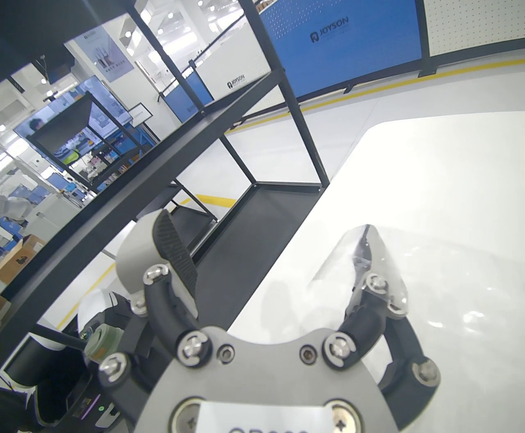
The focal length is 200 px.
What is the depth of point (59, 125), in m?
0.828
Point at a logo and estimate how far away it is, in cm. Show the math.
Pixel: (316, 35)
Edges: (310, 39), (348, 20)
Size in pixels = sqrt((348 - 310)**2 + (39 - 20)**2) = 42 px
Actual size ~ 37.9 cm
Depth = focal length * actual size / size in pixels = 200 * 37.9 / 42 = 180.5 cm
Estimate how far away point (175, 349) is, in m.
0.060
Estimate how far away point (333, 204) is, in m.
0.271
